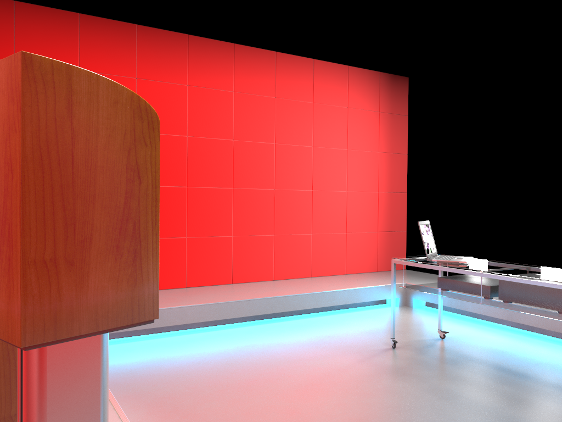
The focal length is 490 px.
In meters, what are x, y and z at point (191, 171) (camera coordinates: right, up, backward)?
(-0.89, 0.39, -4.83)

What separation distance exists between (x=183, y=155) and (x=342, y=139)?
200 cm

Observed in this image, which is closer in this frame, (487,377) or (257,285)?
(487,377)

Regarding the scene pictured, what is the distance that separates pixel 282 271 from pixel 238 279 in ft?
1.77

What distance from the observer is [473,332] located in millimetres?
4193

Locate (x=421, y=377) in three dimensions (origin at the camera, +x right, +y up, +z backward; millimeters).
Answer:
(890, -1057, -3088)

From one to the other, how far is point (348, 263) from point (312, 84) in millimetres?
2148

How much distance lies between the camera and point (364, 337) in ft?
13.2

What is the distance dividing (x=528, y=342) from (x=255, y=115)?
332cm

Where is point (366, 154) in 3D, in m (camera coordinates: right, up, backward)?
(1.05, 0.69, -5.98)

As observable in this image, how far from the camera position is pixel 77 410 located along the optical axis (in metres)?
0.80

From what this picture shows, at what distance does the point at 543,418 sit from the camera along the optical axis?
251 centimetres

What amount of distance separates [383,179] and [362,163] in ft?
1.31

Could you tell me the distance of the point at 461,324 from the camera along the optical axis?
448cm

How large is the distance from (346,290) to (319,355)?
1405mm

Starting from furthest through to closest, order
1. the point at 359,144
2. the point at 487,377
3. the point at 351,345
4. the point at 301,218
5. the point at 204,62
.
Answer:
the point at 359,144 > the point at 301,218 > the point at 204,62 > the point at 351,345 > the point at 487,377

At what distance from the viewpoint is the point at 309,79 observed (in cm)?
553

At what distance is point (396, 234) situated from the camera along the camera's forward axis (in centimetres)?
626

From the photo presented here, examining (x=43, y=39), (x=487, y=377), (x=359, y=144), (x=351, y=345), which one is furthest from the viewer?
(x=359, y=144)

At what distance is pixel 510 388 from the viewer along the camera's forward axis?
2.92 meters

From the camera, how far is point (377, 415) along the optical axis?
2.53 meters

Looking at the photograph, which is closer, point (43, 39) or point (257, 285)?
point (43, 39)

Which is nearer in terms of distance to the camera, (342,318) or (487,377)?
(487,377)
